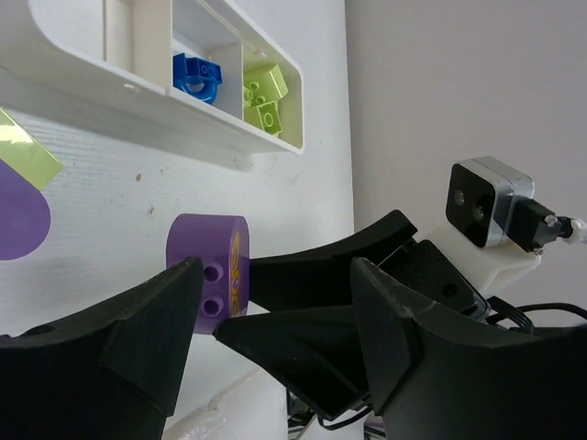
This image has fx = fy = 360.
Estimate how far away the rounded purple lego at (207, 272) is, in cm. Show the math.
Actual span ≈ 5.7 cm
Endpoints: (207, 214), (207, 333)
Span in the image = 333 − 214 = 119 px
Distance from the camera = focal length × actual span / span in the image = 360 × 5.7 / 119 = 17.2 cm
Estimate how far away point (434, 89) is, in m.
0.735
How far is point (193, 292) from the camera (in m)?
0.134
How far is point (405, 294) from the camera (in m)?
0.101
